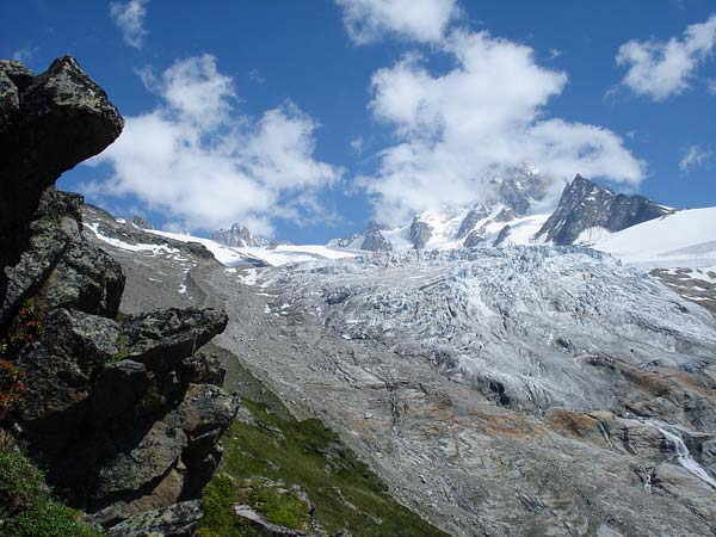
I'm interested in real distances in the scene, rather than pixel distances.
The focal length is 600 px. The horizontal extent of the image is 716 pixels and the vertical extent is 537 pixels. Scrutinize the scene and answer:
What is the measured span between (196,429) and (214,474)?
10.1ft

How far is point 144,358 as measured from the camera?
16.8 metres

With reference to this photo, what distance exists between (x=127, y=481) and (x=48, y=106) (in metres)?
9.88

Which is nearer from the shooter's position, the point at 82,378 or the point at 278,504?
the point at 82,378

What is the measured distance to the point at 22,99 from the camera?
580 inches

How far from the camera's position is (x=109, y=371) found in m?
16.0

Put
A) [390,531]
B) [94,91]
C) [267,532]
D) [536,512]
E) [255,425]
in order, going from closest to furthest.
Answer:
[94,91], [267,532], [390,531], [255,425], [536,512]

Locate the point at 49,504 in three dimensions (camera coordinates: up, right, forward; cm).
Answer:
(-506, -662, 1286)

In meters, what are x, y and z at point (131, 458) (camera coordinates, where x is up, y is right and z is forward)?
(-5.22, -6.20, 16.42)

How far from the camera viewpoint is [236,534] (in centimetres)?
1809

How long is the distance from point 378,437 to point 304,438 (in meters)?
23.8

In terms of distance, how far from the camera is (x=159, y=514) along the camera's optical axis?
1538 centimetres

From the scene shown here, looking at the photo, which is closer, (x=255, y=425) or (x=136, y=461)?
(x=136, y=461)

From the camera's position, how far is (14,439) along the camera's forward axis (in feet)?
48.8

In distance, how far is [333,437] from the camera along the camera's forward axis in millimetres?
64250

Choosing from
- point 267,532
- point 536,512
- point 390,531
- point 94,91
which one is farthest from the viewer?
point 536,512

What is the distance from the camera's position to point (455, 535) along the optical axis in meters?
55.2

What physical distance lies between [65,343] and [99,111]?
613 centimetres

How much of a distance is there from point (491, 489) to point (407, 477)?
35.9 feet

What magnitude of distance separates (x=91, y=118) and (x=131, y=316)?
20.3 feet

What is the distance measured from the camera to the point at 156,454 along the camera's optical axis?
16938 millimetres

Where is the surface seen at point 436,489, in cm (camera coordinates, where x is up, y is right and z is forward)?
(-2550, 900, 6900)

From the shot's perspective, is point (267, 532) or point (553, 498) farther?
point (553, 498)
